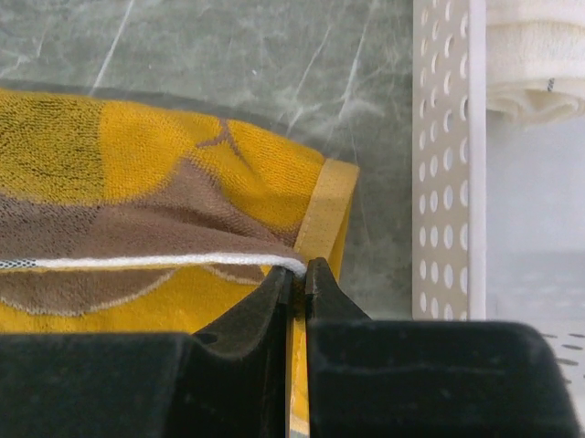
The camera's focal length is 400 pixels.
Depth of pixel x=185, y=73 from the viewer? Answer: Approximately 20.1 cm
Which is closest to the camera between pixel x=178, y=420 and pixel x=342, y=30? Answer: Pixel x=178, y=420
Taking 8.4 cm as the threshold, is pixel x=215, y=213 beyond it from the camera? Write 1 for yes and 0 for no. Answer: 1
How far apart are pixel x=553, y=233 and pixel x=178, y=420 in real space, point to point? Answer: Approximately 22.2 cm
